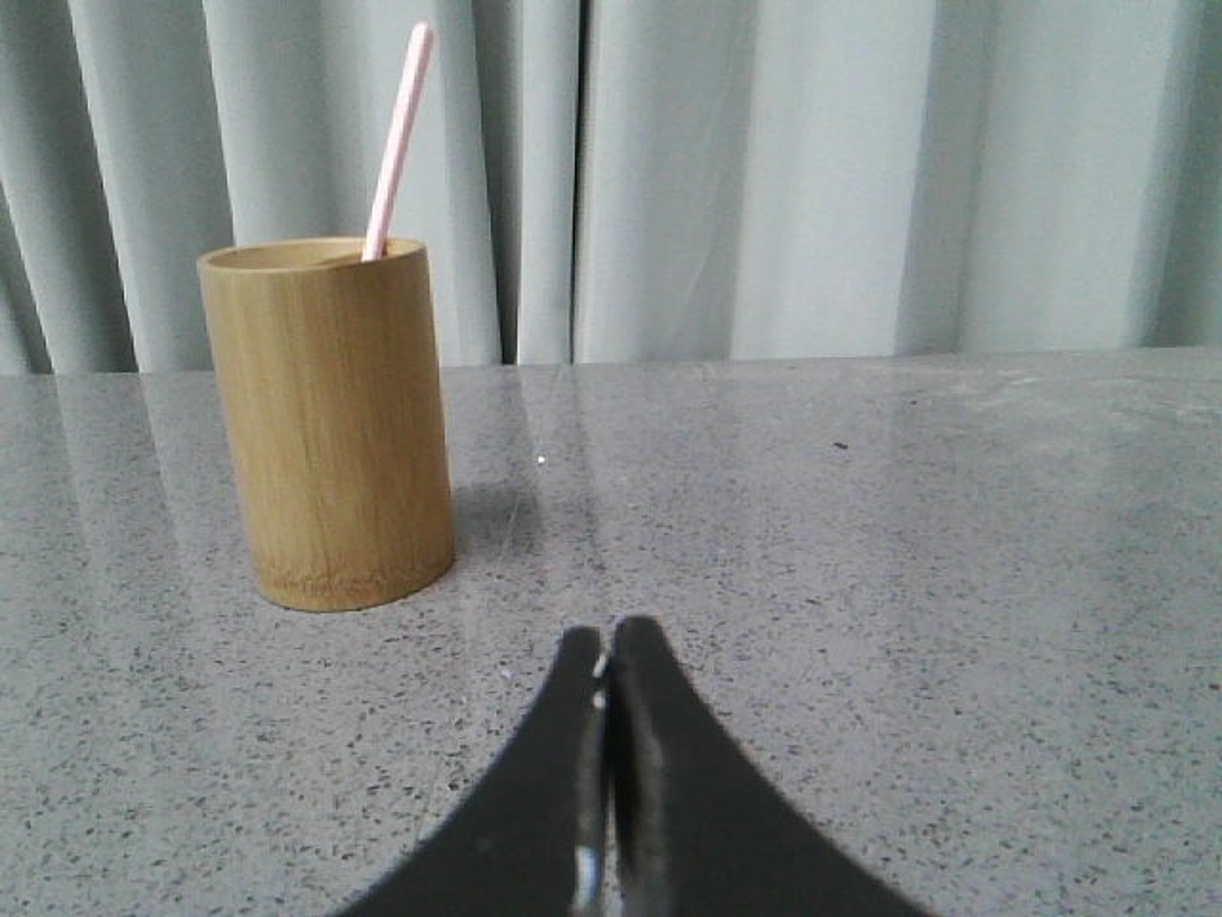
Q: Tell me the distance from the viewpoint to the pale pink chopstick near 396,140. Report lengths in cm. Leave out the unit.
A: 38.3
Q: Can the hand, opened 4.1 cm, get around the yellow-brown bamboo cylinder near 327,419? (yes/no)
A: No.
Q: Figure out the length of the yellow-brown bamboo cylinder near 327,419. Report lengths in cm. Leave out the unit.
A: 14.8
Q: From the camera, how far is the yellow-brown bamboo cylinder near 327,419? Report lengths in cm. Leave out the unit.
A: 32.6
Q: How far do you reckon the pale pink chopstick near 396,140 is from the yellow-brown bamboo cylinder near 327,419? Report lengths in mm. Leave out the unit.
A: 128
